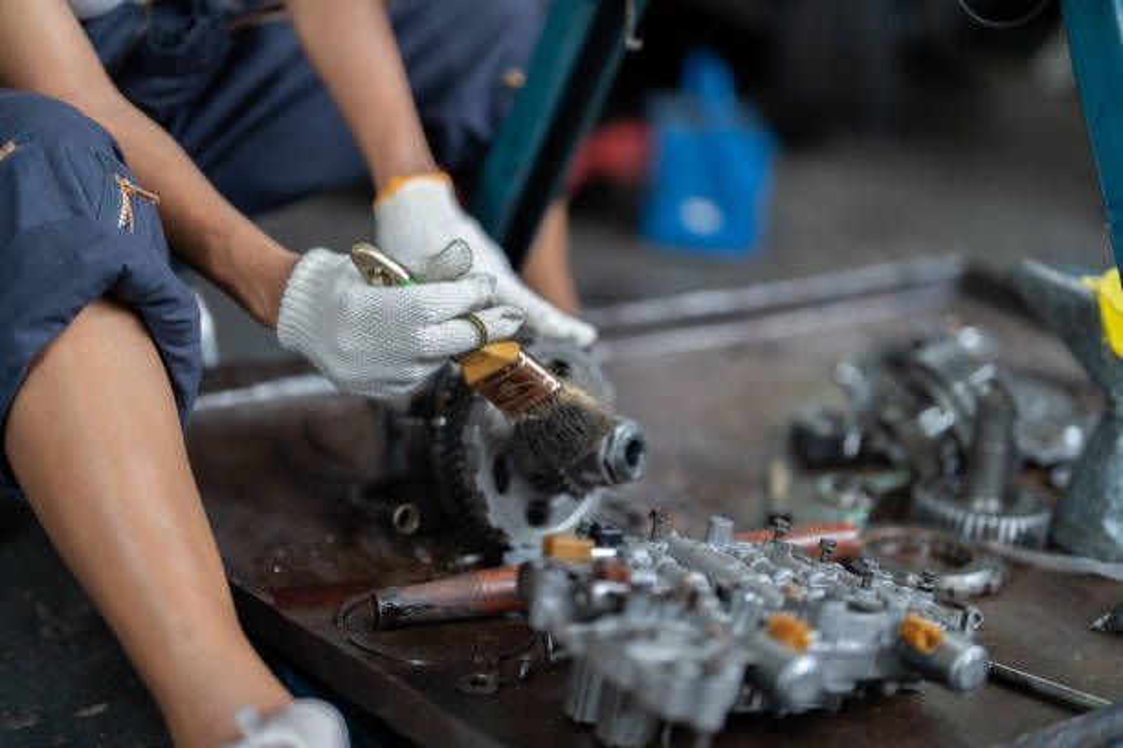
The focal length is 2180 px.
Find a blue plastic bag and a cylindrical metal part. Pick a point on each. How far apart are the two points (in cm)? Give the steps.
Blue plastic bag: at (707, 165), depth ≈ 267.4 cm
Cylindrical metal part: at (448, 598), depth ≈ 136.3 cm
Gap in the image plane ≈ 46.9 cm
Depth gap = 267.4 - 136.3 = 131.1 cm
Straight-line distance = sqrt(gap in the image plane^2 + depth gap^2) = sqrt(46.9^2 + 131.1^2) = 139.2 cm
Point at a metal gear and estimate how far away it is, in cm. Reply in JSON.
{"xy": [489, 462], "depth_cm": 145.7}
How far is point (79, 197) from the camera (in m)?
1.277
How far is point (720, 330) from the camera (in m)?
2.137
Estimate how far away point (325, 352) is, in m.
1.384
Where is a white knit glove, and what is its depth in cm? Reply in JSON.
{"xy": [388, 319], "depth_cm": 134.6}
